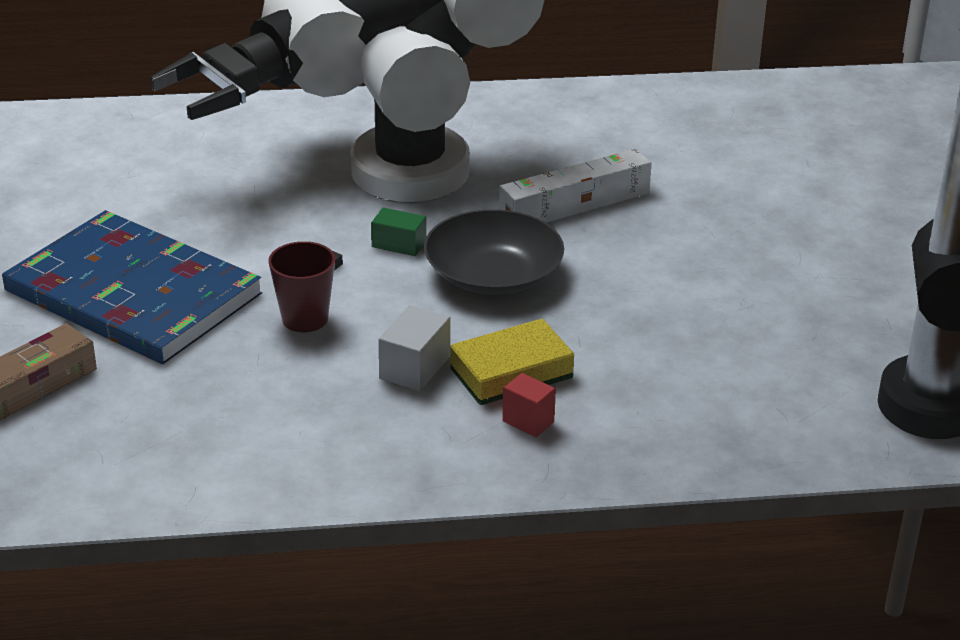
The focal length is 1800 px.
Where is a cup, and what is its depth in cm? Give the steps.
Pixel: (303, 284)
Edges: (301, 241), (301, 331)
Apparent size = 331 - 241 = 90 px
Real size ≈ 9.6 cm
Depth = focal length × real size / apparent size = 1800 × 9.6 / 90 = 192.0 cm
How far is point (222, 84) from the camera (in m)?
2.042
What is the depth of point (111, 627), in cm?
278.3
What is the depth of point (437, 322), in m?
1.847
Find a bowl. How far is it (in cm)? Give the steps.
Pixel: (494, 251)
Edges: (424, 252), (563, 252)
Apparent size = 563 - 424 = 139 px
Real size ≈ 15.4 cm
Depth = focal length × real size / apparent size = 1800 × 15.4 / 139 = 199.4 cm
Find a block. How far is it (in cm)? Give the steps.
Pixel: (398, 231)
Edges: (371, 225), (425, 237)
Apparent size = √((425 - 371)² + (237 - 225)²) = 55 px
Real size ≈ 6.2 cm
Depth = focal length × real size / apparent size = 1800 × 6.2 / 55 = 202.9 cm
